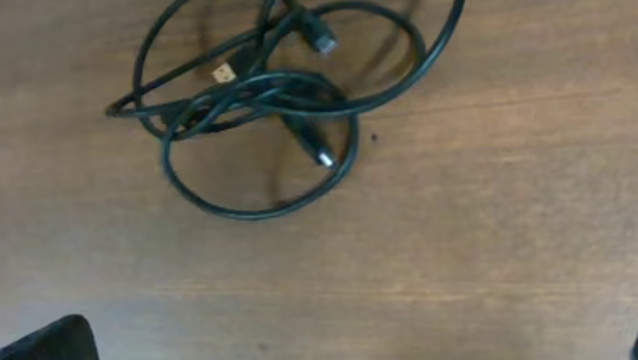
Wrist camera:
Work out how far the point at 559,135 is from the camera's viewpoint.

~0.290 m.

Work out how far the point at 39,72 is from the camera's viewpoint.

~0.457 m.

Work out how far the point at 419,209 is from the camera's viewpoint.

~0.315 m.

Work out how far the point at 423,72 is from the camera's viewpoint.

~0.316 m.

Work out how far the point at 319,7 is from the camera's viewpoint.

~0.362 m.

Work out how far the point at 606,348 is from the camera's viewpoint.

~0.267 m.

